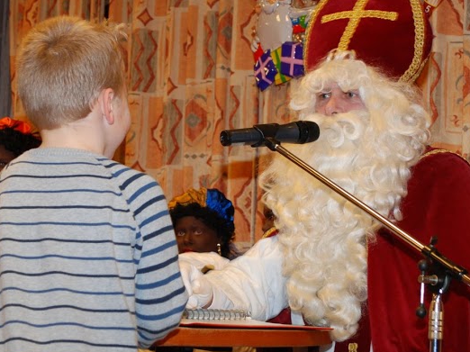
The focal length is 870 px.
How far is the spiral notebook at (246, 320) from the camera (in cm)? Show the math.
Endpoints: (180, 324), (330, 328)
True size ≈ 38.3 cm
Apparent size = √((330 - 180)² + (328 - 324)²) = 150 px
Depth = focal length × true size / apparent size = 870 × 38.3 / 150 = 222.1 cm
